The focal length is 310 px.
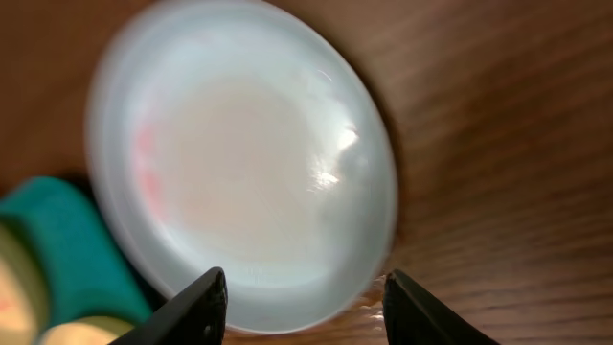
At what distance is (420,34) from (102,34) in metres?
0.19

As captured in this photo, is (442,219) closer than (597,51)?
No

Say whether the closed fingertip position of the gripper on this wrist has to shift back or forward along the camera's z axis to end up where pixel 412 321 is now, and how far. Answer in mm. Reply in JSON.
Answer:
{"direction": "back", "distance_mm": 23}

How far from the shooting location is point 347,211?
167mm

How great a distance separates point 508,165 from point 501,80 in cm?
3.7

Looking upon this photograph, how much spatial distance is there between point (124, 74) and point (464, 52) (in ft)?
0.64

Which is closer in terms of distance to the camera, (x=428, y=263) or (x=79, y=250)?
(x=428, y=263)

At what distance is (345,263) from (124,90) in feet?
0.58

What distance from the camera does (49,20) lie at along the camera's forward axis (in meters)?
0.21

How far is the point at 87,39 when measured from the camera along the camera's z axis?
0.20 metres

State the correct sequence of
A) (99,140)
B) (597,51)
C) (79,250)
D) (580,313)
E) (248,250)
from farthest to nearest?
(79,250)
(99,140)
(248,250)
(580,313)
(597,51)

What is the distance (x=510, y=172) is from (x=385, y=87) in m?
0.07

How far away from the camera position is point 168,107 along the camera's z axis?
18.1cm

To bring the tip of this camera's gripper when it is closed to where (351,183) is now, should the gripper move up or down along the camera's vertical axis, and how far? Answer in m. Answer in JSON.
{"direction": "up", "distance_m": 0.028}

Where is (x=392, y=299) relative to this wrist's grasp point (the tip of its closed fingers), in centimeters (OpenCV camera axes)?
(2.5, 0.1, -0.7)

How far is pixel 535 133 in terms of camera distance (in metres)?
0.13

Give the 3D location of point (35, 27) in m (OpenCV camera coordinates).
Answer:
(-0.185, -0.099, 0.213)

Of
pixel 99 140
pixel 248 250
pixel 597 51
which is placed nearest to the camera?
pixel 597 51

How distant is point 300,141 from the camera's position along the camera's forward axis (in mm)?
161

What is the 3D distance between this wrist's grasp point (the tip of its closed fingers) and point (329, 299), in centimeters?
10.1

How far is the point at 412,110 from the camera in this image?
0.14 meters

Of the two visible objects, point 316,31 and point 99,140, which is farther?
point 99,140

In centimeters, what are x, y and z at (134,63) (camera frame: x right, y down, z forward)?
(-10.5, -6.7, 19.1)

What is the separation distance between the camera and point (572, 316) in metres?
0.14

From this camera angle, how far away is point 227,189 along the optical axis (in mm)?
185

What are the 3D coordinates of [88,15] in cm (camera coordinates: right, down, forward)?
(-13.6, -9.8, 19.5)

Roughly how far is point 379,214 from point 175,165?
0.412ft
